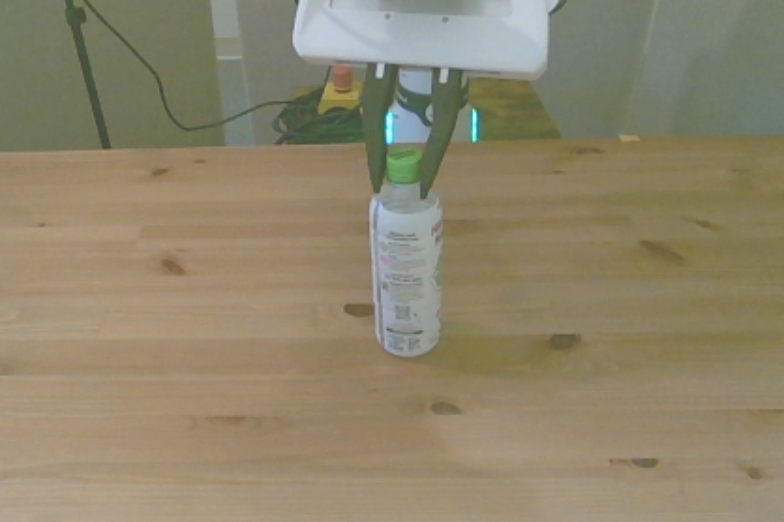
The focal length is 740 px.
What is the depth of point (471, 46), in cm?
54.9
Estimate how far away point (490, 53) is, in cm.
54.5
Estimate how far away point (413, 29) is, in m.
0.564
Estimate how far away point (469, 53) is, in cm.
55.0
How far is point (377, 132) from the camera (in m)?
0.577
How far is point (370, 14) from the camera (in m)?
0.576
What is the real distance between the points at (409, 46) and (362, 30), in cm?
4.0
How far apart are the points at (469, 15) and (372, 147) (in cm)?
12.3
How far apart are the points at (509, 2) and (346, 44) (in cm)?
12.7
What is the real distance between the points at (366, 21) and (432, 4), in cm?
5.2
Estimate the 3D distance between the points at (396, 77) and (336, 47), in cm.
5.3
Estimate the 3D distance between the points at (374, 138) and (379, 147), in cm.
0.9
